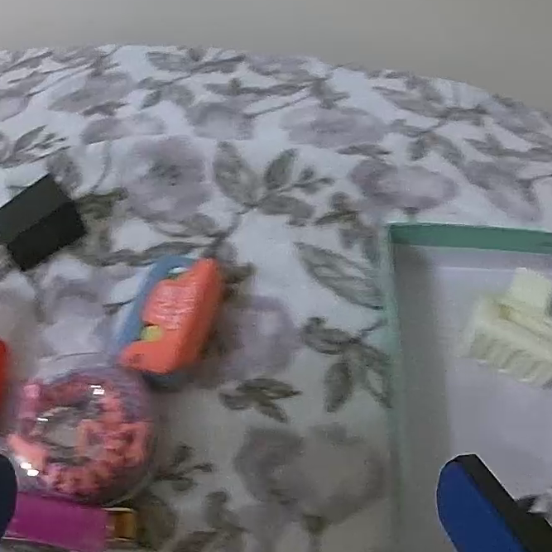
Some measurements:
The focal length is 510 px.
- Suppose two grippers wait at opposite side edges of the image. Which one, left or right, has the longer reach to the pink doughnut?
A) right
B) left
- A
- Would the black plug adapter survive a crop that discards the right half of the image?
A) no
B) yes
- B
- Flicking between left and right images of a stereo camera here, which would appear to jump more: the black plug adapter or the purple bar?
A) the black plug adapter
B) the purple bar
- B
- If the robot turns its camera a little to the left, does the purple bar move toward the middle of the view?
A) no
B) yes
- B
